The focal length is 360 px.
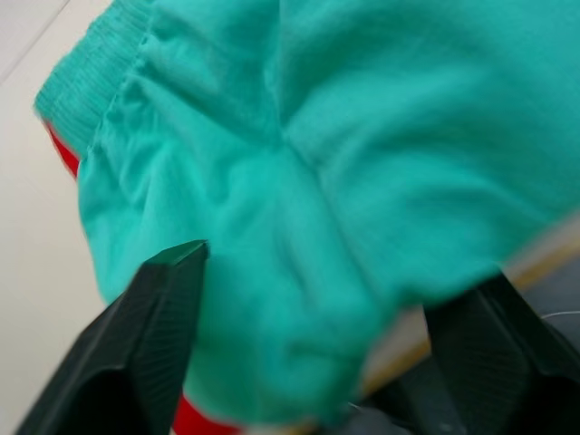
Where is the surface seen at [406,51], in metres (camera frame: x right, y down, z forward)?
(0.022, -0.032, 0.068)

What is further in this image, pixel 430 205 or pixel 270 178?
pixel 270 178

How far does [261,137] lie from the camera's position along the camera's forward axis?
0.341 ft

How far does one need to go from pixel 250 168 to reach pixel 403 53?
2.07 inches

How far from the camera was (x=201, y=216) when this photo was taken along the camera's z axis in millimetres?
108

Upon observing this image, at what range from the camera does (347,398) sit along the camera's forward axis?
0.292ft

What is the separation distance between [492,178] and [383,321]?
34mm

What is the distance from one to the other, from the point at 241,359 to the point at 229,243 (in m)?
0.03

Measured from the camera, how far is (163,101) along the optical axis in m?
0.12

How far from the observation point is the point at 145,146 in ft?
0.39

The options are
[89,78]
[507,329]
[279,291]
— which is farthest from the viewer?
[89,78]

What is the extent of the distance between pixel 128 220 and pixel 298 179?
0.07m

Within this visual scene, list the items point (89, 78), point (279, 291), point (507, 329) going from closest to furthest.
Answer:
point (507, 329)
point (279, 291)
point (89, 78)

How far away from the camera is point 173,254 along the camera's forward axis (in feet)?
0.28

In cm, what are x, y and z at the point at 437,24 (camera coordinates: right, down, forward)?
(2.7, -3.5, 6.4)

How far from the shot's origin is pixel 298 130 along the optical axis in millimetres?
87

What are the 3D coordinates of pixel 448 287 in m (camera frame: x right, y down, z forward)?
(0.029, 0.013, 0.064)

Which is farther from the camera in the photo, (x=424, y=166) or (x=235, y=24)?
(x=235, y=24)

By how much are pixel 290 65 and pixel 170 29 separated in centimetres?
5.3

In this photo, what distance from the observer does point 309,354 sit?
86mm

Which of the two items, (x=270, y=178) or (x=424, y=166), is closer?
(x=424, y=166)

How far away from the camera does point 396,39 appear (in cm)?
6.8

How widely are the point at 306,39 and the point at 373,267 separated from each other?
5.1 cm
